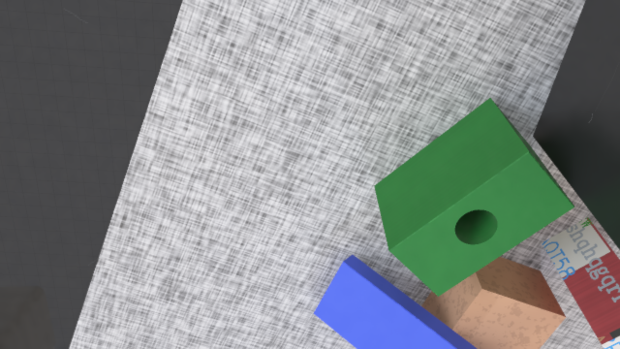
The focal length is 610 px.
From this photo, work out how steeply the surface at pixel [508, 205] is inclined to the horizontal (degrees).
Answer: 0
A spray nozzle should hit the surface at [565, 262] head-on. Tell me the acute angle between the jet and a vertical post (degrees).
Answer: 90
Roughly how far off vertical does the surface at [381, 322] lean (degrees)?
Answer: 55
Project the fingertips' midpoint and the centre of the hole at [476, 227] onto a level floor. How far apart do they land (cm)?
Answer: 13
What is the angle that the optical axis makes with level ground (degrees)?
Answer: 60
